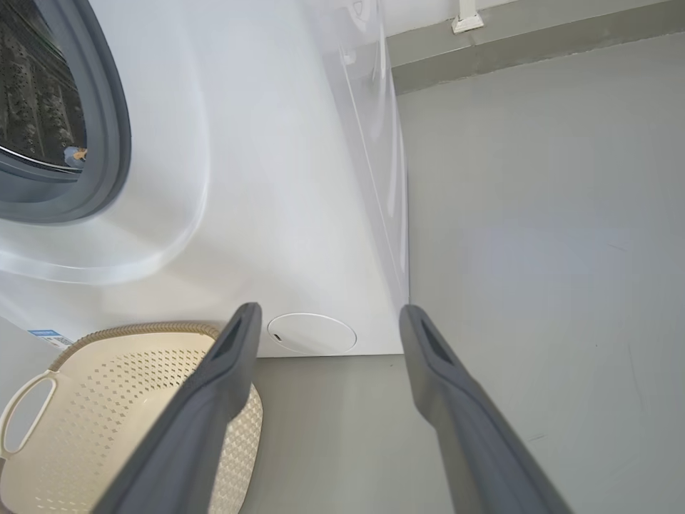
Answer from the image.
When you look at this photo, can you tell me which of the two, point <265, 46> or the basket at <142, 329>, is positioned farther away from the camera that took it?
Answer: the basket at <142, 329>
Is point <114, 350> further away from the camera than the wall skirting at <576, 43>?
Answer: no
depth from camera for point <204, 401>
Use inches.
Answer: around 2.5 inches
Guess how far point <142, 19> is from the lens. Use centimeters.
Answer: around 18.6 centimeters
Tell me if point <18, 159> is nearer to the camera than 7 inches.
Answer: no
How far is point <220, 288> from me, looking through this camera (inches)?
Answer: around 14.0 inches
